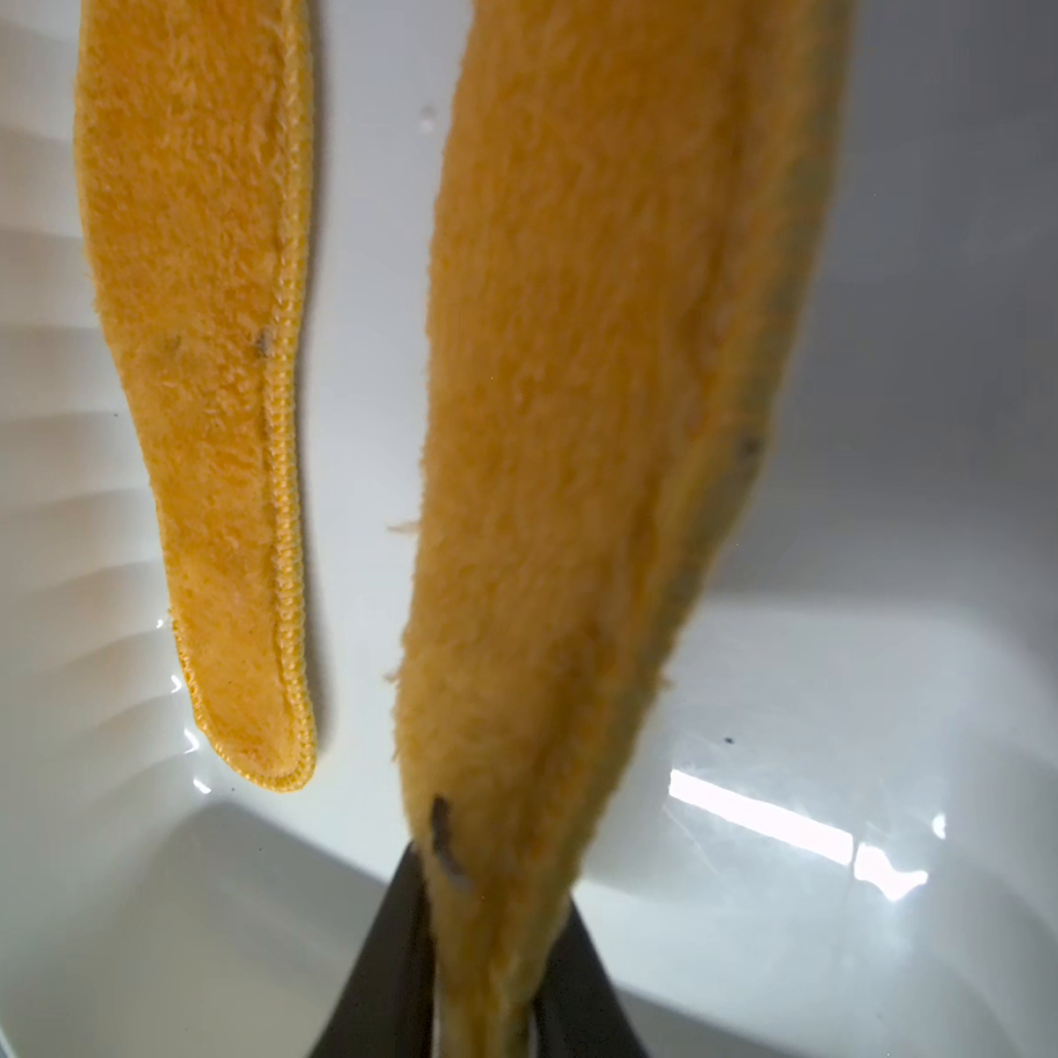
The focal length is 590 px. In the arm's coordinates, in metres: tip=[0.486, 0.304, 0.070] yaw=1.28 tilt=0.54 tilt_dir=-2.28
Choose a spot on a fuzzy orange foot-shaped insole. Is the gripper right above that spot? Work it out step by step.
Fuzzy orange foot-shaped insole: pixel (193, 97)
Spot straight below the gripper: (570, 724)
Gap right in the image ≈ -0.087 m
Gap up in the image ≈ 0.126 m
Image right, in the arm's axes = (cos(yaw), sin(yaw)) = (cos(1.28), sin(1.28)) = (0.287, 0.958)
Image up, in the arm's axes = (-sin(yaw), cos(yaw)) = (-0.958, 0.287)
Move = gap right × image right + gap up × image up = -0.087 × (0.287, 0.958) + 0.126 × (-0.958, 0.287) = (-0.146, -0.047) m
New position = tip + move = (0.486, 0.304) + (-0.146, -0.047) = (0.340, 0.257) m
Distance to move = √((-0.146)² + (-0.047)²) = 0.153 m
Lined up (within 0.02 m)? 0.153 ≥ 0.02, so no
